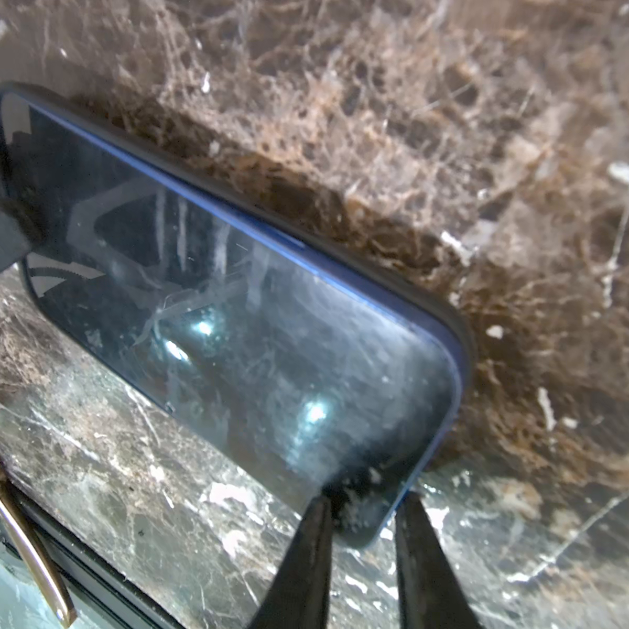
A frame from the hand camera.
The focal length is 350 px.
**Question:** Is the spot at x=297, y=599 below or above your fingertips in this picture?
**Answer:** below

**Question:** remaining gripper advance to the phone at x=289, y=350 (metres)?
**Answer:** around 0.009m

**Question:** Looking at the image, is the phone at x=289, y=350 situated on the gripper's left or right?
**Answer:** left

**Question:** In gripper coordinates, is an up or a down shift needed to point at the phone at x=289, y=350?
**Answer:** up

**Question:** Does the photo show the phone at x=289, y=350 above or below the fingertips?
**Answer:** above

